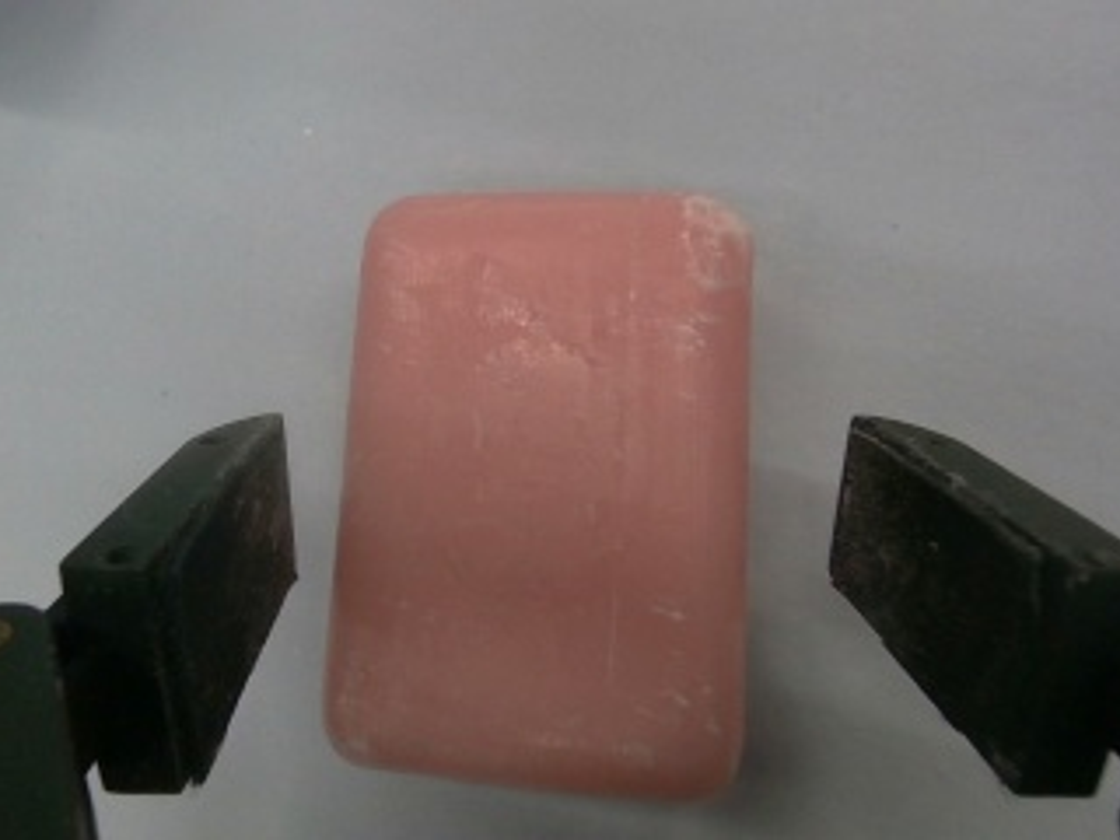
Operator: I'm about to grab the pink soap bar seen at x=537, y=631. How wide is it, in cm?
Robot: Probably around 5.1 cm.
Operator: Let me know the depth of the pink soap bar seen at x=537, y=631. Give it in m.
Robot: It's roughly 0.092 m from the lens.
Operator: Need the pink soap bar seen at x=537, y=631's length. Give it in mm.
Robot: Around 74 mm, longest side.
